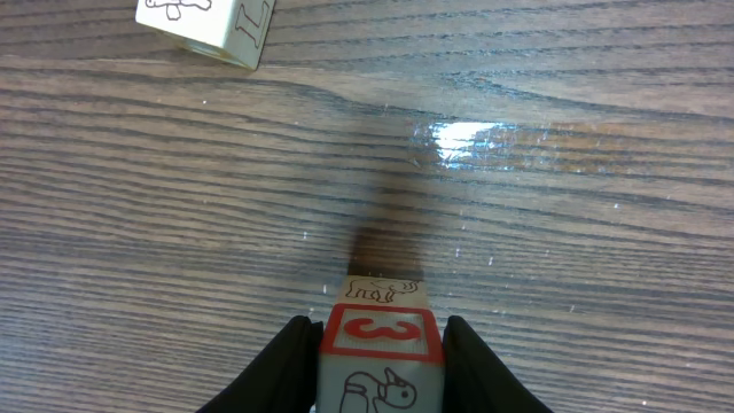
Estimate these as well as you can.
What move do the gripper fingers need, in their own frame, to reach the cube at (x=218, y=28)? Reply in plain English.
=> Travel 1.8in left, 2.8in up and 2.2in forward.
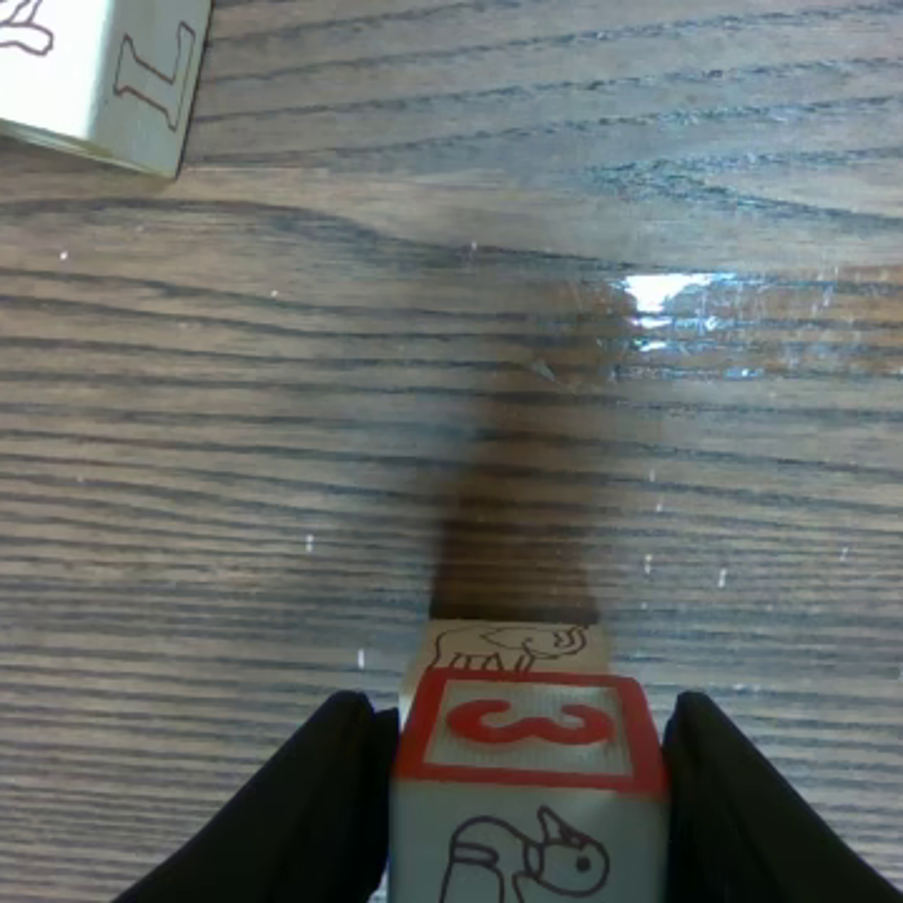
What move do the gripper fingers need, in their own frame, to reach the cube at (x=76, y=71)? Reply in plain English.
=> Travel 2.2in left, 2.8in up and 1.9in forward.
